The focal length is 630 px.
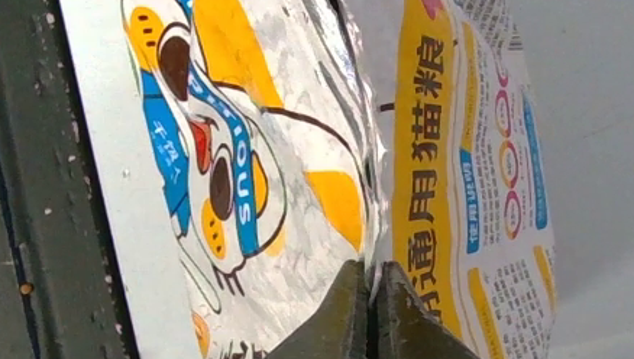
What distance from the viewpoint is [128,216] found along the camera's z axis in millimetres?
424

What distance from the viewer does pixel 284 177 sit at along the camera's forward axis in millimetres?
172

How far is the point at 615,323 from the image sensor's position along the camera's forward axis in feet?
1.20

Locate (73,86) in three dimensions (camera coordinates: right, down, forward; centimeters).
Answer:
(-16.2, -6.2, 43.6)

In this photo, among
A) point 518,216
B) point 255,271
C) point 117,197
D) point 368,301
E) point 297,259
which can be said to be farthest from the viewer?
point 117,197

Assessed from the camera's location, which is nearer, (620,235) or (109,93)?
(620,235)

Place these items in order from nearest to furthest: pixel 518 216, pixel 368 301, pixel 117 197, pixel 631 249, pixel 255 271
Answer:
pixel 368 301 < pixel 255 271 < pixel 518 216 < pixel 631 249 < pixel 117 197

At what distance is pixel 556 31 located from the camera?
38.3 cm

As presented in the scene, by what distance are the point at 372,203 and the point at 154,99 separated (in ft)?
0.46

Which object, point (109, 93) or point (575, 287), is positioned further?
point (109, 93)

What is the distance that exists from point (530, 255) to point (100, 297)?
29.5cm

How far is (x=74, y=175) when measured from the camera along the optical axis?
43.0 centimetres

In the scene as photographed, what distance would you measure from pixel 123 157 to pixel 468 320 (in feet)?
1.00

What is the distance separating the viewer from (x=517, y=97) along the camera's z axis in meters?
0.26

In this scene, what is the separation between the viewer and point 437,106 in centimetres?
16.8

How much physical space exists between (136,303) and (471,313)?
290mm

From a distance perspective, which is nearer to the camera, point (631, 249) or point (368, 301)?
point (368, 301)

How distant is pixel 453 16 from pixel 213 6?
0.07 metres

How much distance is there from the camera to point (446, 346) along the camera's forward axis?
9.0 centimetres

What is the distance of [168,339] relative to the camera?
1.360 feet

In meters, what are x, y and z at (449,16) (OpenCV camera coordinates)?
(0.038, -0.046, 0.177)

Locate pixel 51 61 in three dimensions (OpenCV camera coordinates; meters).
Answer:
(-0.177, -0.079, 0.438)

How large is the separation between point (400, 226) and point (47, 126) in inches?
13.98
